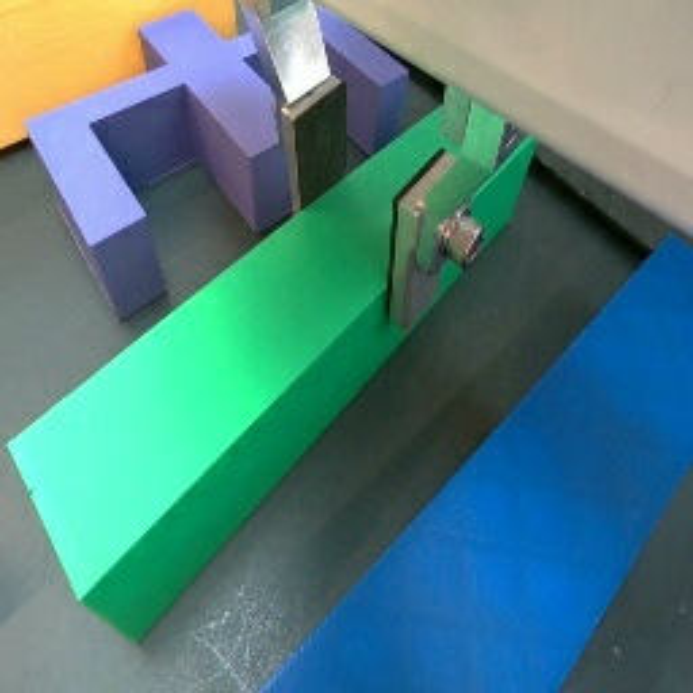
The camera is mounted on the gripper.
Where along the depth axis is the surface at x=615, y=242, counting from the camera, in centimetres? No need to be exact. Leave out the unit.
21
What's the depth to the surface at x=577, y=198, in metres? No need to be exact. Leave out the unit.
0.21
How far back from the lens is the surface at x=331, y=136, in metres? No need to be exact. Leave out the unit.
0.16
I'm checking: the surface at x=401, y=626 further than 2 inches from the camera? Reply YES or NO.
YES
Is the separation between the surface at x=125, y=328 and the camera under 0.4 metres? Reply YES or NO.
YES
